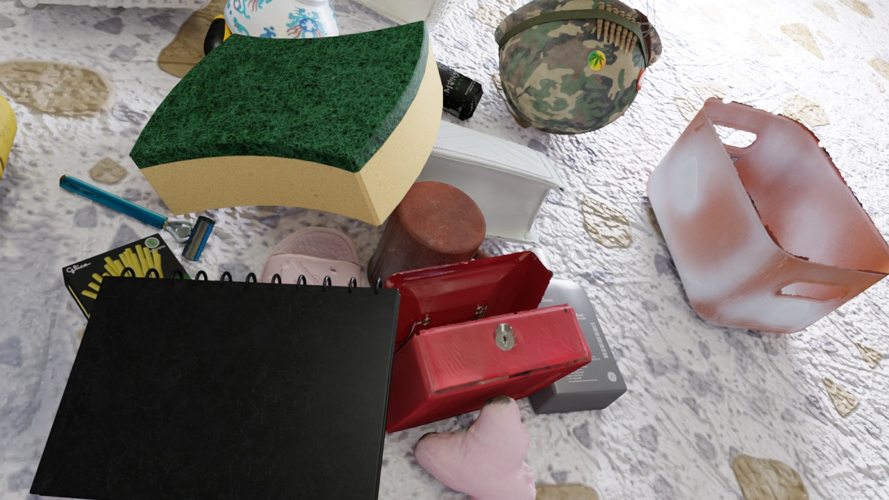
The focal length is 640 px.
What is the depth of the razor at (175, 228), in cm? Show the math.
Edge pixels: (60, 176), (207, 242)
Actual span across the view ≈ 14.7 cm
Span in pixels = √((207 − 60)² + (242 − 176)²) = 161 px
Distance from the camera = focal length × actual span / span in pixels = 640 × 14.7 / 161 = 58.4 cm
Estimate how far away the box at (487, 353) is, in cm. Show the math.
Edge pixels: (387, 402), (589, 347)
Actual span across the view ≈ 17.9 cm
Span in pixels = √((589 − 387)² + (402 − 347)²) = 209 px
Distance from the camera = focal length × actual span / span in pixels = 640 × 17.9 / 209 = 54.8 cm
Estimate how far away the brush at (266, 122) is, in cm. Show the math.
Edge pixels: (132, 148), (440, 126)
Actual span across the view ≈ 28.9 cm
Span in pixels = √((440 − 132)² + (148 − 126)²) = 309 px
Distance from the camera = focal length × actual span / span in pixels = 640 × 28.9 / 309 = 59.9 cm
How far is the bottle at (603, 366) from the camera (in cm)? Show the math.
Edge pixels: (560, 278), (560, 413)
Actual span across the view ≈ 13.8 cm
Span in pixels = 413 − 278 = 135 px
Distance from the camera = focal length × actual span / span in pixels = 640 × 13.8 / 135 = 65.4 cm
